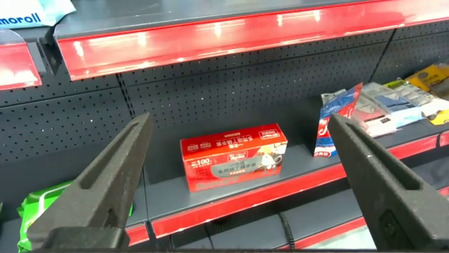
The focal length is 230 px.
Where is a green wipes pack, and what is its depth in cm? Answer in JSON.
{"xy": [35, 206], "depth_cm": 50.1}
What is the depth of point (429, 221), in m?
0.069
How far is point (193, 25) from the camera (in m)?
0.255
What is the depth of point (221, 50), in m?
0.273
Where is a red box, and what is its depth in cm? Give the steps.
Location: (235, 156)
Edge pixels: (184, 166), (286, 148)
Size in pixels = √((286 - 184)² + (166 - 148)²) = 104 px
Actual size ≈ 23.7 cm
Distance = focal length · actual size / size in pixels = 230 · 23.7 / 104 = 52.4 cm
